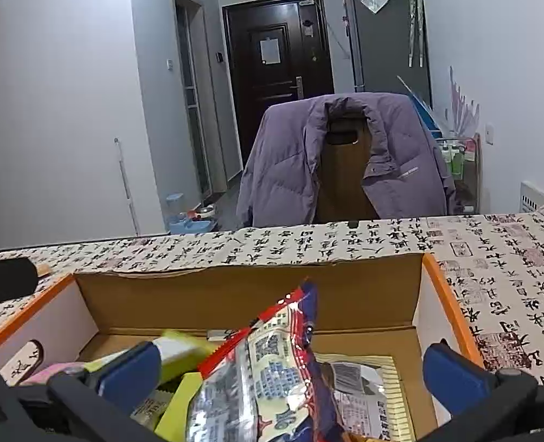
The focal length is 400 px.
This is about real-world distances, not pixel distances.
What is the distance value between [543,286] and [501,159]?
1372mm

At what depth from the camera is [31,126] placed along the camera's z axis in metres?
2.728

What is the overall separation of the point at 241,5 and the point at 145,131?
2.552 metres

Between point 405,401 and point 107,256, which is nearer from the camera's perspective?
point 405,401

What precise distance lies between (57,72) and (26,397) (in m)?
3.168

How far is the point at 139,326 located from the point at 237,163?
4.477 metres

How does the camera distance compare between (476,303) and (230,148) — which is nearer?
(476,303)

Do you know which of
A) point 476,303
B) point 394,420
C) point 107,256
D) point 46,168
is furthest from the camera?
point 46,168

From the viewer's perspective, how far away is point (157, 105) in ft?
9.311

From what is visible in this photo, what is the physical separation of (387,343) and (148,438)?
0.278 meters

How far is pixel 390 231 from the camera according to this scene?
54.9cm

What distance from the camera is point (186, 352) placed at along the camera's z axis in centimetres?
27.8

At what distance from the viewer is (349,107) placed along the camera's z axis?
1.058 meters

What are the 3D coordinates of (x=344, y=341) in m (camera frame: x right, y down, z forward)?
(0.059, 0.099, 0.317)

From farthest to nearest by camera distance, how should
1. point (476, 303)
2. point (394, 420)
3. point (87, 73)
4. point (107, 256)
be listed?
point (87, 73) → point (107, 256) → point (476, 303) → point (394, 420)

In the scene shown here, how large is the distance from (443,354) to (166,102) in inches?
124.78

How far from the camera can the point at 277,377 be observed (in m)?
0.185

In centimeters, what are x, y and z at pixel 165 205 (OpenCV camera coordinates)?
(-77.9, -11.7, 288.3)

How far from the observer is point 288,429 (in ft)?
0.511

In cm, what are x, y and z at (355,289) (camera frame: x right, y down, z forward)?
(6.6, 5.4, 31.3)

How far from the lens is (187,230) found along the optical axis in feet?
9.241

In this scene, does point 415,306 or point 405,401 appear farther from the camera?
point 415,306

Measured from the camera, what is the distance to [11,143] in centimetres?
279.3
